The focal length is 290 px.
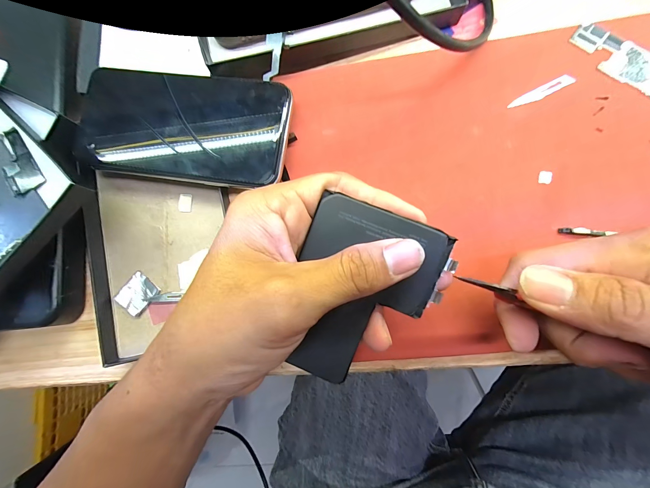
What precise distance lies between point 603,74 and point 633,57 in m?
0.019

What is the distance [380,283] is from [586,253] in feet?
0.289

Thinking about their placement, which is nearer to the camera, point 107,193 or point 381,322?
point 381,322

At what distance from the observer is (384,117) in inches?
7.46

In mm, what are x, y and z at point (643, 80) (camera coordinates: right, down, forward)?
(192, -99, 173)

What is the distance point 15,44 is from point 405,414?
0.463 m

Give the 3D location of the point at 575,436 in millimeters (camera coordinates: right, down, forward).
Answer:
(287, 220, 328)

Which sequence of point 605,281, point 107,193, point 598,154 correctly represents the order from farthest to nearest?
point 107,193
point 598,154
point 605,281

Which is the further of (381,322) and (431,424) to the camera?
(431,424)

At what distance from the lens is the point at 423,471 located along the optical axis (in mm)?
320

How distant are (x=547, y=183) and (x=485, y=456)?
33.2 cm

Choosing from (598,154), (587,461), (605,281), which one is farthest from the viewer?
(587,461)

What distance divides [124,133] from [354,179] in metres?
0.153

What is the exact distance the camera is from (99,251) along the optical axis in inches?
7.83

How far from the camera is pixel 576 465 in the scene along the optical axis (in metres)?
0.305

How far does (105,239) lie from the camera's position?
8.02 inches

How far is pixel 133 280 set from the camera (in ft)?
0.652

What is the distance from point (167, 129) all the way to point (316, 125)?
0.094 metres

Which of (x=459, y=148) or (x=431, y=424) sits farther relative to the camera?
(x=431, y=424)

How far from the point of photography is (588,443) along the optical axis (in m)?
0.319

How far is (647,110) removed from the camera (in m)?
0.172

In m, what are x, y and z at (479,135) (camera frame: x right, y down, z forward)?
(0.098, -0.069, 0.182)

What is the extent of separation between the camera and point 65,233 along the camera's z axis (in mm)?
194
